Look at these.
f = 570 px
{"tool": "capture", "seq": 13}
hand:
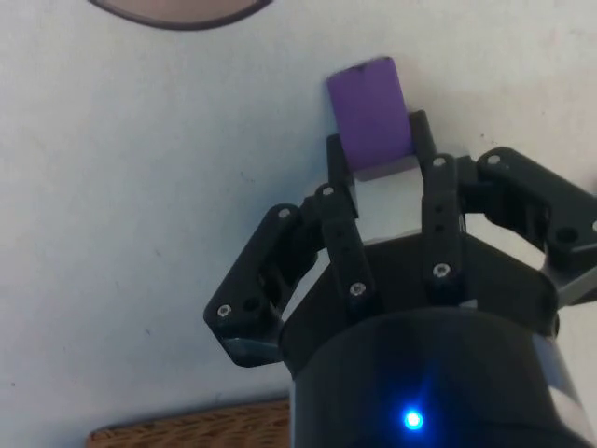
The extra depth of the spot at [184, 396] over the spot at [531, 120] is 14 cm.
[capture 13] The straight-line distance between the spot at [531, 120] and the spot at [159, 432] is 31 cm.
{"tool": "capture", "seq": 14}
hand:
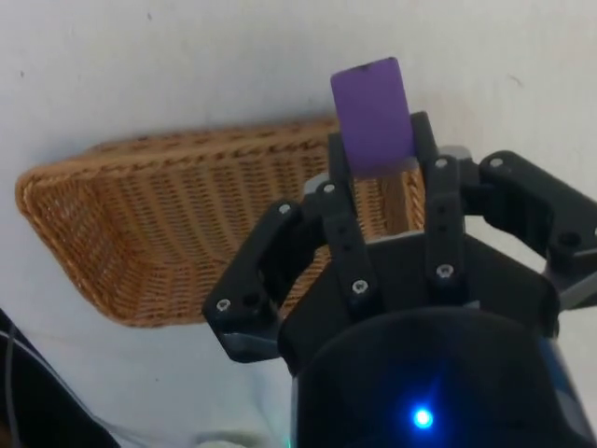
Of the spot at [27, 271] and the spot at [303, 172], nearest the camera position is the spot at [303, 172].
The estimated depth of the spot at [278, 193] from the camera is 47 cm.
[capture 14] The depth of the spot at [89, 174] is 39 cm.
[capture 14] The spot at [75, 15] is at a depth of 39 cm.
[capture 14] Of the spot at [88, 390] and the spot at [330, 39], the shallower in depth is the spot at [330, 39].
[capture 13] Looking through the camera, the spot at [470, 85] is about 25 cm away.
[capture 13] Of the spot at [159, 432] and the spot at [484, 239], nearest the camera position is the spot at [484, 239].
